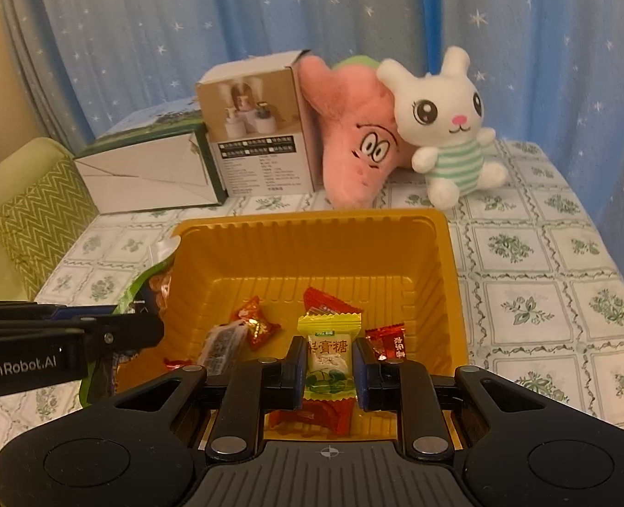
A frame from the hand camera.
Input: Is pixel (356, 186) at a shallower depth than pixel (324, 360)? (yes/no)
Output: No.
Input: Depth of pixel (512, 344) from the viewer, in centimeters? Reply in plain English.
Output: Pixel (512, 344) sits about 25.9 centimeters away.
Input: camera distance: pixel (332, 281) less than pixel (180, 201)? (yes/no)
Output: Yes.
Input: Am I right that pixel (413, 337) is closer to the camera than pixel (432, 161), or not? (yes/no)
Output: Yes.
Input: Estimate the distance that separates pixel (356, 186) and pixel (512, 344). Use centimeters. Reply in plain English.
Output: I get 23.9 centimeters.
